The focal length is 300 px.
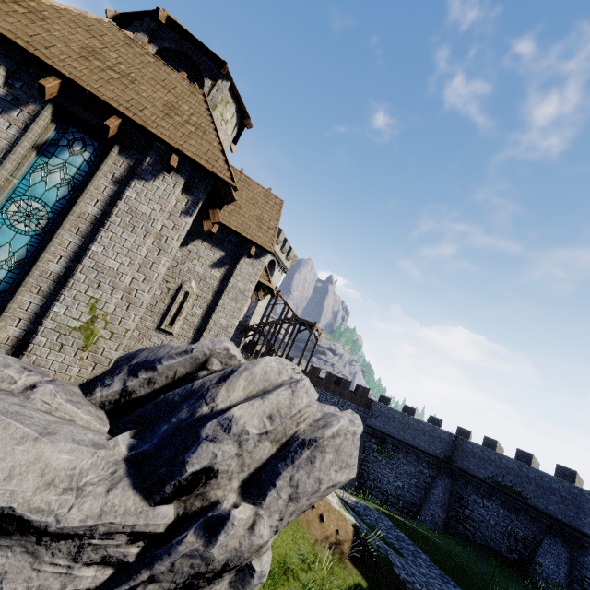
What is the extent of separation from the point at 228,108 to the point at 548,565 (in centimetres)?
3291

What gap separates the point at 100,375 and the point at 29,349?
140 cm

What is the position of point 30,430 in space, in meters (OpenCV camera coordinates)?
(-3.85, 1.98, 4.30)

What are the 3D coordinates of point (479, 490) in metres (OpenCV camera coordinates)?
(15.72, 16.66, 25.09)

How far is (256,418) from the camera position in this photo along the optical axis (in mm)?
5660

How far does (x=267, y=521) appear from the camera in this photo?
5699 millimetres

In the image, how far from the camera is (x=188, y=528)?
17.3 ft

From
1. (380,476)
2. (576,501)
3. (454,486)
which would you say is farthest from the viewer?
(380,476)

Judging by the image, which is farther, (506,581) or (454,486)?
(454,486)

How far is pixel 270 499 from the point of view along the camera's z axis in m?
5.64

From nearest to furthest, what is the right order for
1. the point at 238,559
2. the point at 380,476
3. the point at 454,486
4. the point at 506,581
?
the point at 238,559 < the point at 506,581 < the point at 454,486 < the point at 380,476

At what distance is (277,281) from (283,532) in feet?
123

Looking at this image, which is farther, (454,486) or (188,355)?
(454,486)

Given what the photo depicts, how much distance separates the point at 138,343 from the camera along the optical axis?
31.9 ft

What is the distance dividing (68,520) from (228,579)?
374 cm

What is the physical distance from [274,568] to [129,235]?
31.9 ft

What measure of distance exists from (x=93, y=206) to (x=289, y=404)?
246 inches

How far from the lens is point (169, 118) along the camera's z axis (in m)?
7.62

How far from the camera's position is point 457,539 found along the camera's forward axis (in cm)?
2231

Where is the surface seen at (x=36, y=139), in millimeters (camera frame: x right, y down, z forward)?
(-5622, -3377, 6414)

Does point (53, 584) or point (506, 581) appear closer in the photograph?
point (53, 584)

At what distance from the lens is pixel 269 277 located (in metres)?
12.1

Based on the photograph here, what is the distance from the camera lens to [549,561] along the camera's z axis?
19.4 metres
